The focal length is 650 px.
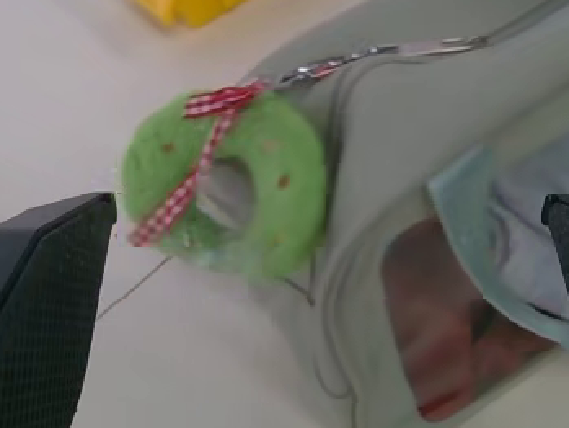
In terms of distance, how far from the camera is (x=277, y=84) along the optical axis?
0.649ft

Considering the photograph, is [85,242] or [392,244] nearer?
[85,242]

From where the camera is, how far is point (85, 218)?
0.295ft

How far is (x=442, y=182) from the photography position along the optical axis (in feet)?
0.58

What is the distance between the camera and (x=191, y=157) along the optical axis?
7.70 inches

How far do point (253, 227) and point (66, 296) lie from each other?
0.11 m

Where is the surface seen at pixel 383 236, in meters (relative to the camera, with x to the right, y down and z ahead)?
(0.028, 0.006, 0.181)

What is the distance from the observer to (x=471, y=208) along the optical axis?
0.612ft

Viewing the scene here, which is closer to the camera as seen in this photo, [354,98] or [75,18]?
[354,98]

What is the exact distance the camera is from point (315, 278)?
18.9 cm

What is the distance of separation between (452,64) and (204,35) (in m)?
0.32

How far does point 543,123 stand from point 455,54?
0.03 m

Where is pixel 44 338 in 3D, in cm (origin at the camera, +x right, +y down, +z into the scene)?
(-2.8, 1.4, 7.6)

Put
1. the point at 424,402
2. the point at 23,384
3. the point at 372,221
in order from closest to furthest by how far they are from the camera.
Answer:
the point at 23,384, the point at 372,221, the point at 424,402

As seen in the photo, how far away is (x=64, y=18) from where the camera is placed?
525mm

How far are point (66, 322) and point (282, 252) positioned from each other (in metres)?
0.11

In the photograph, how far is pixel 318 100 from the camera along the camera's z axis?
0.634 feet

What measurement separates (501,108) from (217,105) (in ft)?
0.27

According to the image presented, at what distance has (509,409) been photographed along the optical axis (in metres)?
0.26

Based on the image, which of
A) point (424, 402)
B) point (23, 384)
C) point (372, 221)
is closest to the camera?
point (23, 384)

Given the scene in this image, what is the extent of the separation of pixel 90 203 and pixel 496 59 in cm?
14.0

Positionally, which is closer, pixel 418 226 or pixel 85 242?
pixel 85 242

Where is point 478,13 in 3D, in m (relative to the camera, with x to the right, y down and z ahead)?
(0.065, -0.067, 0.212)
